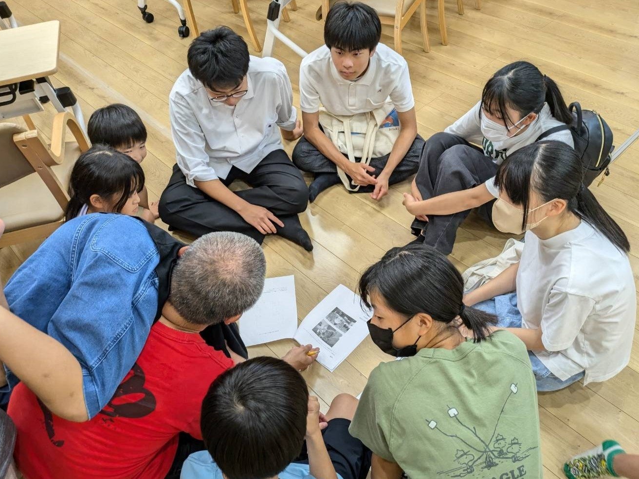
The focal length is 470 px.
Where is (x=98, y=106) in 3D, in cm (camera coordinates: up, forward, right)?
(84, 295, -140)

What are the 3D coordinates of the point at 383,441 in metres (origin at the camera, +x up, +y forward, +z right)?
(-0.49, 1.14, 0.15)

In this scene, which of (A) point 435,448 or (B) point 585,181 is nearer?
(A) point 435,448

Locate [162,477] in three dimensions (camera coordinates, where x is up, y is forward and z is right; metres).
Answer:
(-0.68, 1.33, -0.45)

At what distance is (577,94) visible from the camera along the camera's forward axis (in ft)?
9.21

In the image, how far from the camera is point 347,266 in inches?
83.6

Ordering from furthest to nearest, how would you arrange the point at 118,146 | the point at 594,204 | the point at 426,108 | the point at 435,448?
the point at 426,108
the point at 118,146
the point at 594,204
the point at 435,448

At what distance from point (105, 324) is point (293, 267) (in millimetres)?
1129

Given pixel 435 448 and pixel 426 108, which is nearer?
pixel 435 448

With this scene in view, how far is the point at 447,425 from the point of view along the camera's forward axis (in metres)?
1.02

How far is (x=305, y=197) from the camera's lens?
2.24 metres

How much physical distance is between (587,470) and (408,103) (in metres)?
1.61

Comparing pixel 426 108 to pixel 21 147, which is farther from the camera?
pixel 426 108

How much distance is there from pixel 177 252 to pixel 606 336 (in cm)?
133

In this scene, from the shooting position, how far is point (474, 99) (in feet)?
9.33

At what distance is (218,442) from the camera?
0.99m

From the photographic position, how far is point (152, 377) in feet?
3.74

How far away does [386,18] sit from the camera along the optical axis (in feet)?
9.36

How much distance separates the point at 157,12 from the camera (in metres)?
3.78

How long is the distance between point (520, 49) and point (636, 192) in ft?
4.38

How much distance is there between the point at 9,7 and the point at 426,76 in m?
3.53

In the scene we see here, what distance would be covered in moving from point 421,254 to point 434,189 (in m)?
1.02

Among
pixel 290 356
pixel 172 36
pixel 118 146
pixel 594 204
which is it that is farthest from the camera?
pixel 172 36
